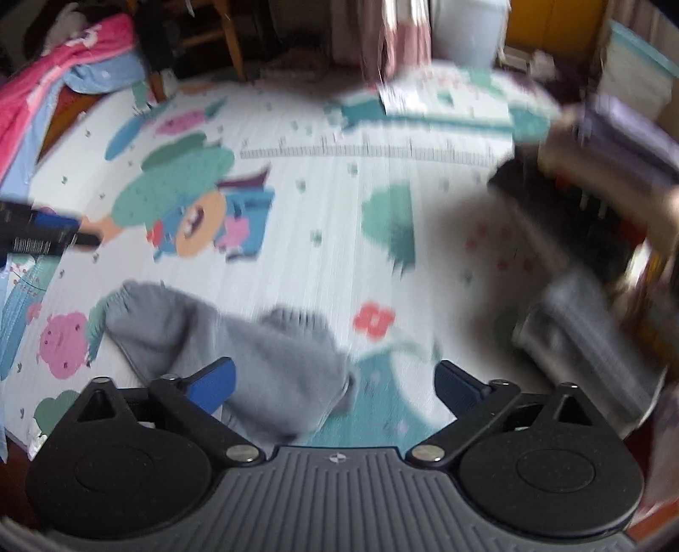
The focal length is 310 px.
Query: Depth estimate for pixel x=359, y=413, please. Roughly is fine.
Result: 38 centimetres
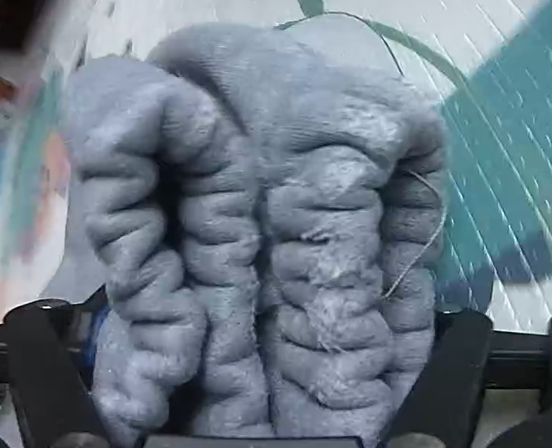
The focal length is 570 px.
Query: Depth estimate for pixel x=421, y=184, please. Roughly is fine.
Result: 10 centimetres
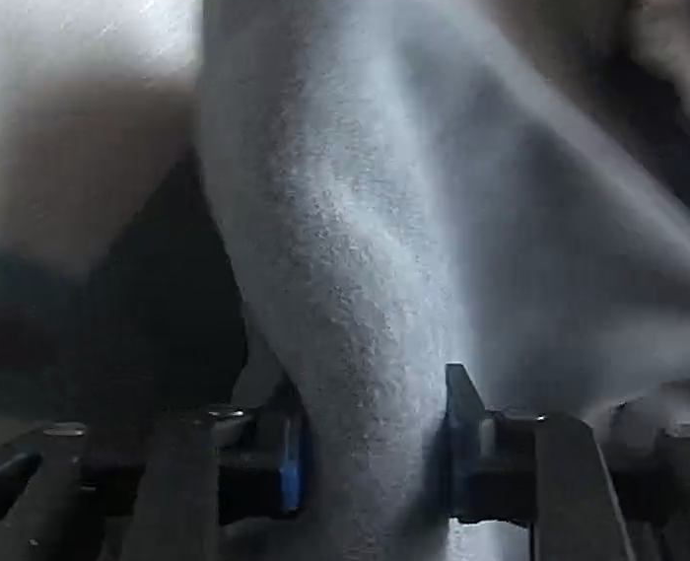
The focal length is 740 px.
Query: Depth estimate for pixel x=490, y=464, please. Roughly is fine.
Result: 10 centimetres
